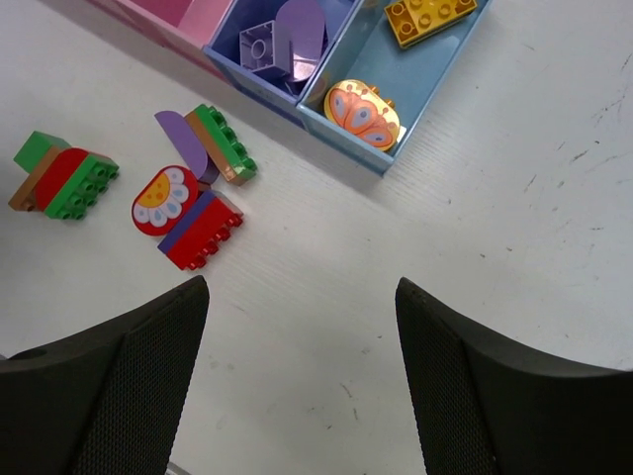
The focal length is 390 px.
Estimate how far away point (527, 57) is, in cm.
31.3
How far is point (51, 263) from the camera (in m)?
0.354
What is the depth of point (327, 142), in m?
0.320
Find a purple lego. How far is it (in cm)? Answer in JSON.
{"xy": [264, 44], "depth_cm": 27.5}
